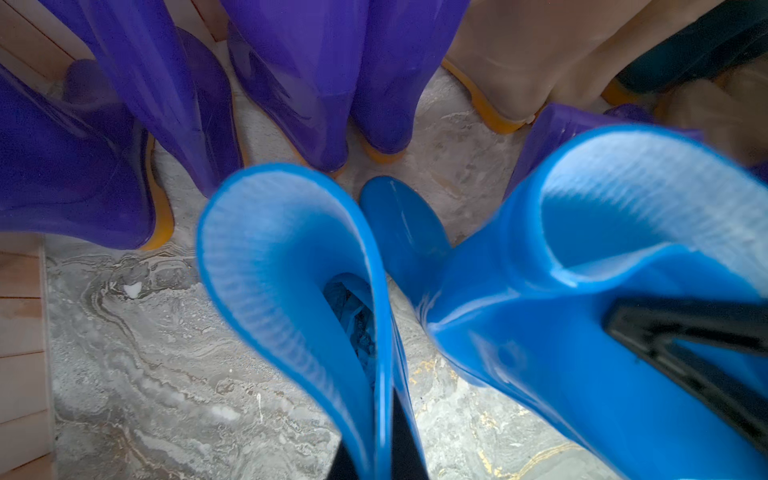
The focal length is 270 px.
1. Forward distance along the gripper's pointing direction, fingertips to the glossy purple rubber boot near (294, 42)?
13.6 centimeters
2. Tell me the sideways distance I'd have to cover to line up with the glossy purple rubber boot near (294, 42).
Left: 5.0 centimeters
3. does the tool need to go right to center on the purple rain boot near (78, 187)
No
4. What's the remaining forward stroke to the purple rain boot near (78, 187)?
17.0 centimeters
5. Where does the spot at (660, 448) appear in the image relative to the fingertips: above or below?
Below
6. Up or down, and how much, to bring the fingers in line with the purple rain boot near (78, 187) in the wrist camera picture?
Up: 2.5 centimeters
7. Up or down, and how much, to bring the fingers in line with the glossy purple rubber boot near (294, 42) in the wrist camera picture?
Up: 11.7 centimeters
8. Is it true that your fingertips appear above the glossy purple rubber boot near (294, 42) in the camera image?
No
